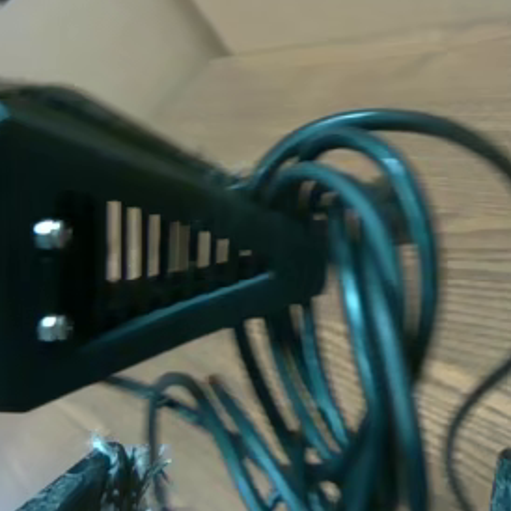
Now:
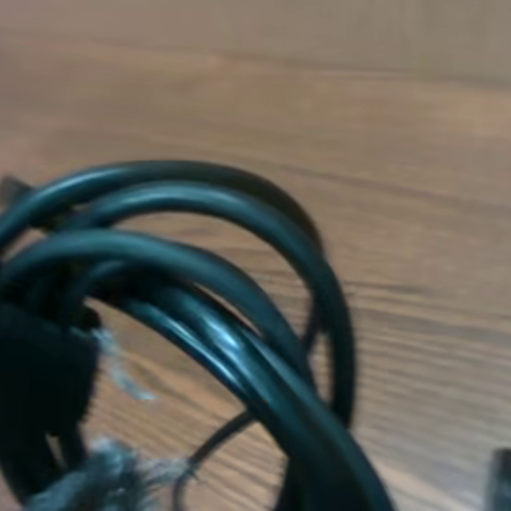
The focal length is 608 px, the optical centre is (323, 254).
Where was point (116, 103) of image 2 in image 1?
[349, 99]
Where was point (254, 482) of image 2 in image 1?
out of view
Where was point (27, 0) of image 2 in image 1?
[257, 20]
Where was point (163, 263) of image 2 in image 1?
moved
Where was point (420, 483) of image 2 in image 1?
out of view
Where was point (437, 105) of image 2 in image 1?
out of view
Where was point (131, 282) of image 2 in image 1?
moved
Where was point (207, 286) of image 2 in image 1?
moved
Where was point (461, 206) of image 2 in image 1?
out of view
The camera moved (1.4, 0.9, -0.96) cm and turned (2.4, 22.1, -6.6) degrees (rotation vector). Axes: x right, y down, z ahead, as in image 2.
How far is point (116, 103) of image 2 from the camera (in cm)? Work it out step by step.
Same point in image 1: (349, 99)
Lens distortion: small
Corrected for the turn = (349, 99) rotated by (-2.4, -22.1, 6.6) degrees = (125, 109)
Disparity in x = 125 − 116 = 9 px, too small to triangulate
Depth by eye ≈ 66.1 cm
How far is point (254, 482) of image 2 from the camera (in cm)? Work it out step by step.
Same point in image 1: out of view, so can't triangulate
Depth by eye ≈ 33.3 cm
